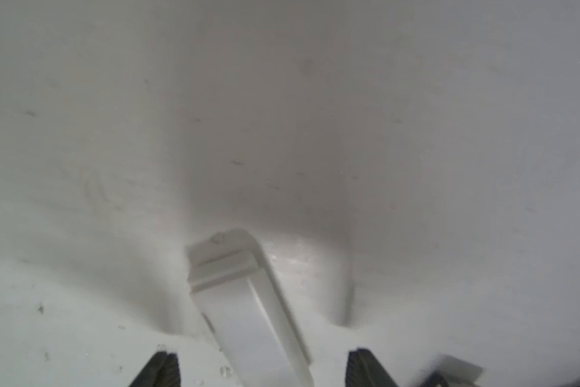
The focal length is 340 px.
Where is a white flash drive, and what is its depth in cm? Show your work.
Pixel: (252, 331)
Opposite edges: (214, 338), (287, 303)
Size in pixels = √((287 − 214)² + (338 − 303)²) = 81 px
Physical size ≈ 2.4 cm
Distance = focal length × physical size / size in pixels = 340 × 2.4 / 81 = 10.1 cm
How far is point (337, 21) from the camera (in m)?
0.066
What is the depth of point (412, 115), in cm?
7.4
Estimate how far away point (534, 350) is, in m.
0.108
